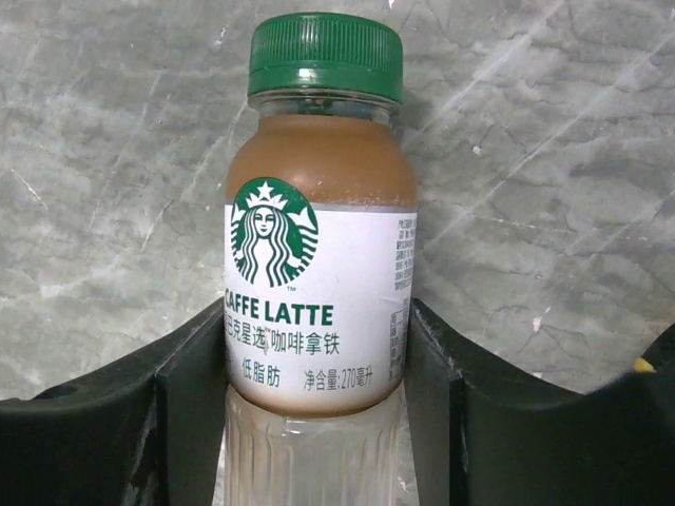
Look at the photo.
From this vantage point, how far off is the point at [410, 323]? Roughly is fine. Reply in plain English.
Seen from the camera, the point at [410, 323] lies at a depth of 12 cm.

From this vantage point, how far off is the point at [397, 38]? Roughly is fine. Reply in plain English.
Seen from the camera, the point at [397, 38] lies at a depth of 11 cm.

From this vantage point, how far off is the point at [194, 137]? Roughly is fine. Reply in plain English.
Seen from the camera, the point at [194, 137] lies at a depth of 16 cm.

From this vantage point, how far off is the point at [536, 105]? Roughly is fine. Reply in plain English.
Seen from the camera, the point at [536, 105] lies at a depth of 14 cm.

